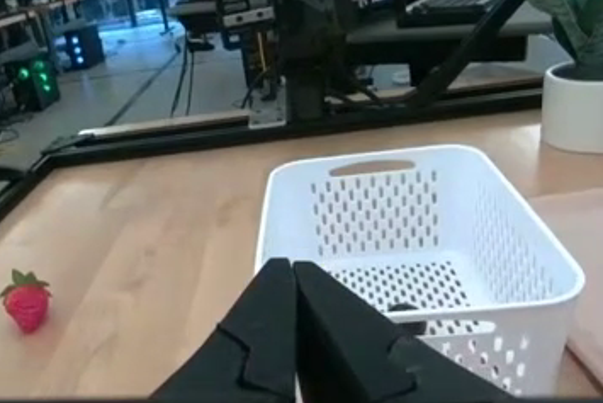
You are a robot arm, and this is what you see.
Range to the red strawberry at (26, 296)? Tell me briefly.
The camera is separated from the red strawberry at (26, 296) by 403 mm.
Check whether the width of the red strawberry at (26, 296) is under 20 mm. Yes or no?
No
